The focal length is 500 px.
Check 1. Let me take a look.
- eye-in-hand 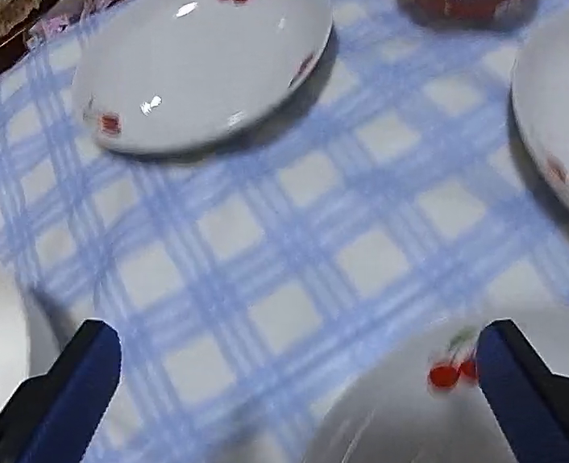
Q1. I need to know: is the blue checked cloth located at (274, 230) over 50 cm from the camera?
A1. no

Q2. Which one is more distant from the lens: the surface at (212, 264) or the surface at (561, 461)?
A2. the surface at (212, 264)

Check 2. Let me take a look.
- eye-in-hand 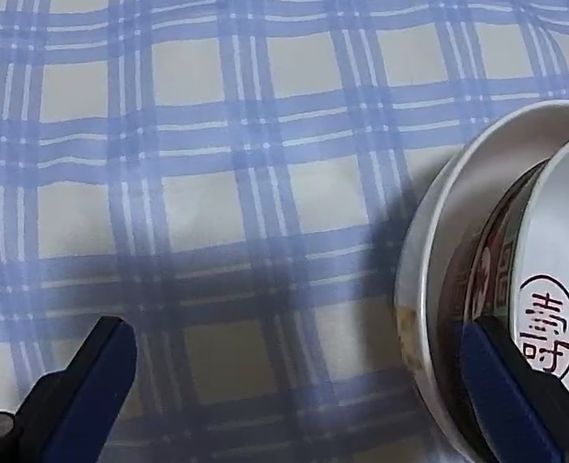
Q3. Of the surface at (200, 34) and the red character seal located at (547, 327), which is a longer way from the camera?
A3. the surface at (200, 34)

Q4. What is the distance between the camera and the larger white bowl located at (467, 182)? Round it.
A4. about 15 cm

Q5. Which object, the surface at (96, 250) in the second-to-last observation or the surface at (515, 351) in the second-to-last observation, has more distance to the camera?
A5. the surface at (96, 250) in the second-to-last observation

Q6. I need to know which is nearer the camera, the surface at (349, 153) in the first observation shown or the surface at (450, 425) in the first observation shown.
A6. the surface at (450, 425) in the first observation shown

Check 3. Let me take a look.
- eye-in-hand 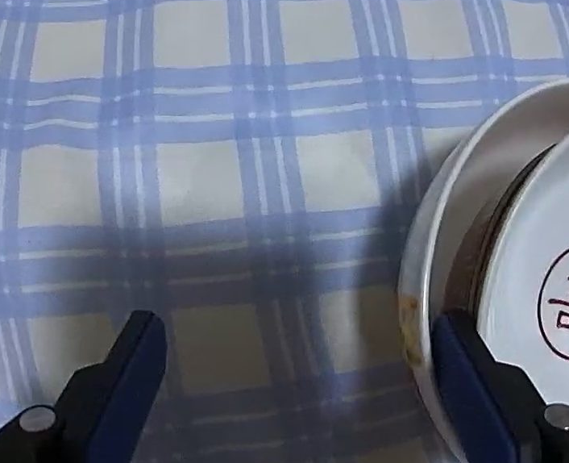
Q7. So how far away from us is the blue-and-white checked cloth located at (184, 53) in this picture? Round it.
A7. about 17 cm

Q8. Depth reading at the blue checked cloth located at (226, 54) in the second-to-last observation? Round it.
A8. about 20 cm

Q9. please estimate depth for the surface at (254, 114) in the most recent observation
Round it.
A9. about 17 cm

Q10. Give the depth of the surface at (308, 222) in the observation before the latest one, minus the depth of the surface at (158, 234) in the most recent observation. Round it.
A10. 3 cm

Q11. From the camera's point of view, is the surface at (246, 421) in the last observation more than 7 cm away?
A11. yes

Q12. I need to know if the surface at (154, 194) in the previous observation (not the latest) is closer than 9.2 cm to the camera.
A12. no

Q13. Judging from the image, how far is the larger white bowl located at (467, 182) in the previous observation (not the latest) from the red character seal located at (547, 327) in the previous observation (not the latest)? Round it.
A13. about 7 cm

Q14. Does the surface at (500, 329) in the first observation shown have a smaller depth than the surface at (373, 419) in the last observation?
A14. yes

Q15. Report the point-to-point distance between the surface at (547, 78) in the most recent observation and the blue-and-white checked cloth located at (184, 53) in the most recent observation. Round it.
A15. about 15 cm

